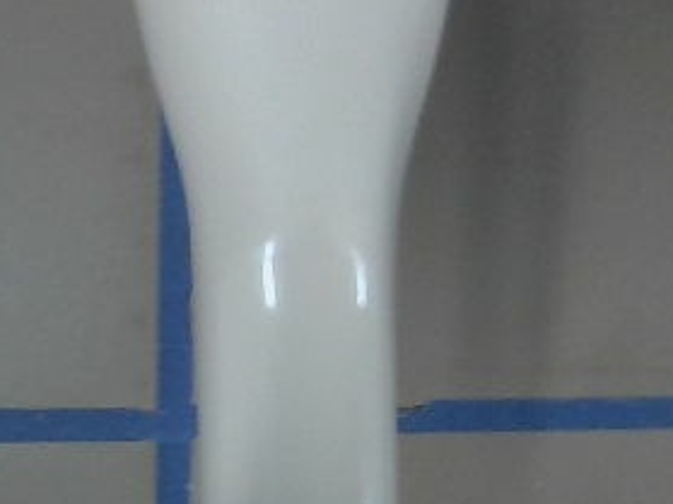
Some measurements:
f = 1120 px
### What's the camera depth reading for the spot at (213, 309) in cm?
13.0 cm.

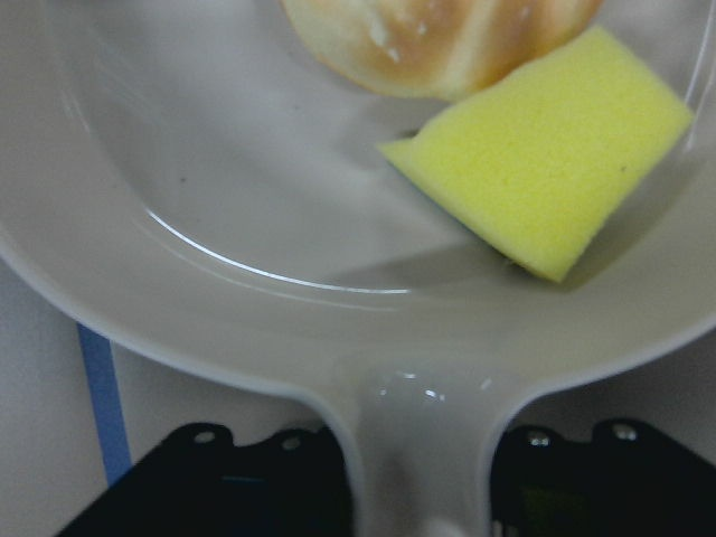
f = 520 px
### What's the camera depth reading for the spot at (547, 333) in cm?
14.8 cm.

